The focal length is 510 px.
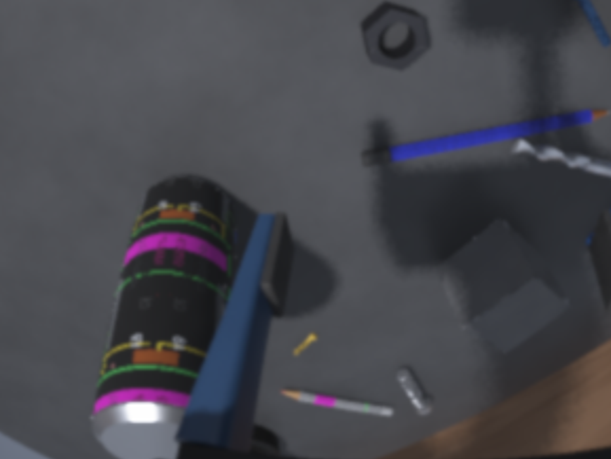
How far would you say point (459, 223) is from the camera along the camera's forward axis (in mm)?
291

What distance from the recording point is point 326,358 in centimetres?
36.7

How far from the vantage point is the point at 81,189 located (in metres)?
0.256

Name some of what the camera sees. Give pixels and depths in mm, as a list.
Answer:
- pencil (478, 138): 243 mm
- nut (402, 49): 210 mm
- can (163, 316): 183 mm
- bolt (590, 11): 199 mm

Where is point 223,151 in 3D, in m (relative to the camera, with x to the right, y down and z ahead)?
(-0.041, -0.037, 0.246)

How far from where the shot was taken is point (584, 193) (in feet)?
0.940

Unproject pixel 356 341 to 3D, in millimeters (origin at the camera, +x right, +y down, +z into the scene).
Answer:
(34, 80, 356)

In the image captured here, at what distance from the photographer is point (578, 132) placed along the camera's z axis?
0.836 ft

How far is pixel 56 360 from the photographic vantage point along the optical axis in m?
0.355

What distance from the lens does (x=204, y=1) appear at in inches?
7.75

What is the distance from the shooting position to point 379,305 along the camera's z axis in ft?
1.090
